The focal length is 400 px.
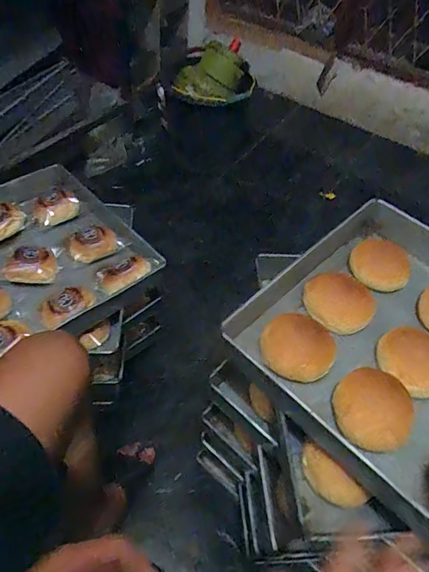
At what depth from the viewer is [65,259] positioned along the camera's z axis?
2.713 feet

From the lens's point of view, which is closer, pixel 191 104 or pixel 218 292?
pixel 218 292

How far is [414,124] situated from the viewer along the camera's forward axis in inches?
76.20

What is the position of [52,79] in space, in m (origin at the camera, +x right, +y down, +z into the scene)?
(-0.448, -0.573, 1.111)

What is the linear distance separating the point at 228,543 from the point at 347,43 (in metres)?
1.929

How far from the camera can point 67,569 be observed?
29.9cm

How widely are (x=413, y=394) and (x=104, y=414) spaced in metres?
0.666

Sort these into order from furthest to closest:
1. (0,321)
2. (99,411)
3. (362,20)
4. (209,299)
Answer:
(362,20)
(209,299)
(99,411)
(0,321)

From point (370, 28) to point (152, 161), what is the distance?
1.090 m

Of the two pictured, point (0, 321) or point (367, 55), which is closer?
point (0, 321)

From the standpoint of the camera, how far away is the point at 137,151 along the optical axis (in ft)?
5.172

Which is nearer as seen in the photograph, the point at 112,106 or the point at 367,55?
the point at 112,106

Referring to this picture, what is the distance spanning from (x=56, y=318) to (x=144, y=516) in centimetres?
47.2

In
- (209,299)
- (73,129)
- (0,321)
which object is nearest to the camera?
(0,321)

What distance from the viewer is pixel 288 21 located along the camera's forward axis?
5.418 ft

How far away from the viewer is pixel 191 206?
1502mm

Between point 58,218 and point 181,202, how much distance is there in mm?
678

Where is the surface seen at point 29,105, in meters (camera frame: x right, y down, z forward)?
(-0.505, -0.491, 1.094)

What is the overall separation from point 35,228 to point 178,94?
78.9 cm

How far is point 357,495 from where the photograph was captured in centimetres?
47.9

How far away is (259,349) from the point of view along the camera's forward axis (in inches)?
21.62

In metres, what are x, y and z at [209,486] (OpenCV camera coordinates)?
(-0.010, 0.434, 0.867)

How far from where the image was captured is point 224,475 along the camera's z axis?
0.872m
